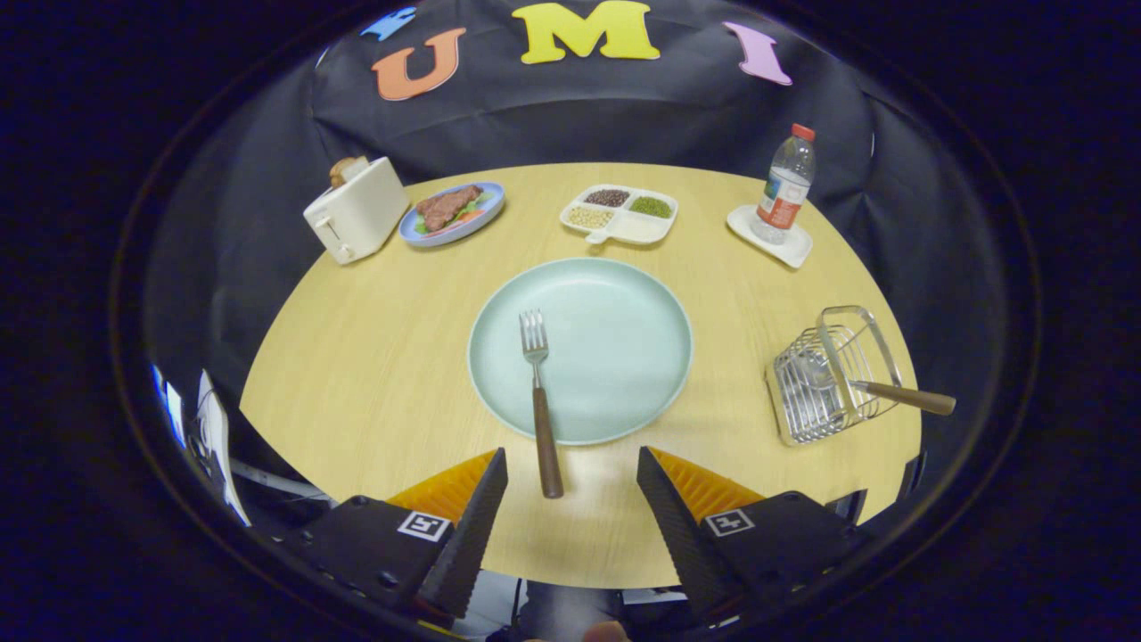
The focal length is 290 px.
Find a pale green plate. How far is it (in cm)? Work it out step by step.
Pixel: (624, 356)
Edge pixels: (468, 351), (693, 351)
Span in the image = 693 - 468 = 225 px
Physical span: about 19.9 cm
Distance = focal length * physical span / span in the image = 290 * 19.9 / 225 = 25.6 cm
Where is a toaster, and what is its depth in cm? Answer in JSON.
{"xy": [357, 209], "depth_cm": 32.5}
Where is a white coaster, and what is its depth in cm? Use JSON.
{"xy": [771, 239], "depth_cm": 34.1}
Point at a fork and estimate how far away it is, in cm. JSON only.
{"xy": [538, 401], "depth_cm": 20.2}
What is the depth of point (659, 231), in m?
0.360
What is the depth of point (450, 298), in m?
0.327
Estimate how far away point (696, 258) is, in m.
0.341
